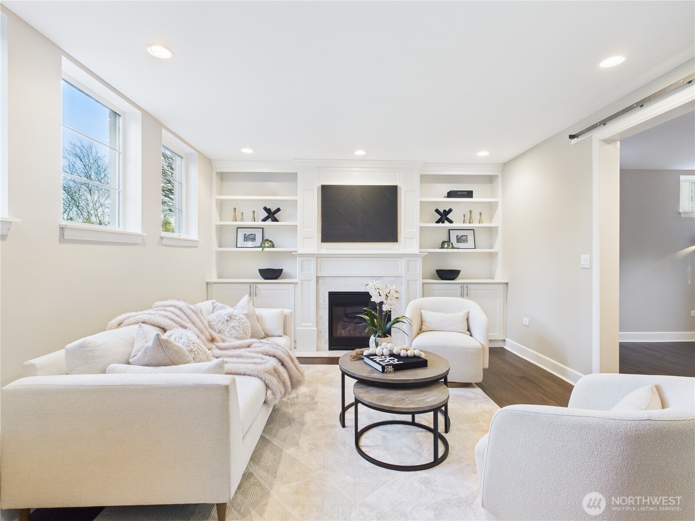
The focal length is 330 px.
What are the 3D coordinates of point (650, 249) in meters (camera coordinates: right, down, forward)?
(4.48, -0.16, 4.93)

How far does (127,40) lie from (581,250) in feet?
12.6

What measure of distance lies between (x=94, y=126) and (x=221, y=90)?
986 millimetres

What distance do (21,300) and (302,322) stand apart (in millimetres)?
2960

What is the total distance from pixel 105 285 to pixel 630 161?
6.24 meters

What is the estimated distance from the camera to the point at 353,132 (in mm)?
3438

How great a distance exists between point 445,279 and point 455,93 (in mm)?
2689

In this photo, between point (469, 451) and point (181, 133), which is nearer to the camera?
point (469, 451)

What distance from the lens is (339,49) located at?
79.7 inches

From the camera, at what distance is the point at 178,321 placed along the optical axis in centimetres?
238

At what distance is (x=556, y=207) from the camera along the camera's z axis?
348cm

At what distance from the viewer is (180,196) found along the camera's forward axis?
3.95 meters

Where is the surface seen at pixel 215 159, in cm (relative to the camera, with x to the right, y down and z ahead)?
(-178, -136, 452)

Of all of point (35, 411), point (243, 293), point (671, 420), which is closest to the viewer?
point (671, 420)

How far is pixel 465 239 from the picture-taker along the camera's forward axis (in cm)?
491

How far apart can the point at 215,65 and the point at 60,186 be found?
123cm

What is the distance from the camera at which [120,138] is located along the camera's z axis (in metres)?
2.80

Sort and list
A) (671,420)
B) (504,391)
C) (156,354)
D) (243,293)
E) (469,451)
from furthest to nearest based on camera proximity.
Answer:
(243,293)
(504,391)
(469,451)
(156,354)
(671,420)

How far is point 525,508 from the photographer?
3.57ft

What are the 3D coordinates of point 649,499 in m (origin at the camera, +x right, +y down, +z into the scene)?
(0.85, 0.68, 0.94)

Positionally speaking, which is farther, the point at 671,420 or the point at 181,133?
the point at 181,133

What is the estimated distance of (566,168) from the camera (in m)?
3.32

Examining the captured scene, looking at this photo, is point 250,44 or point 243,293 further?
point 243,293
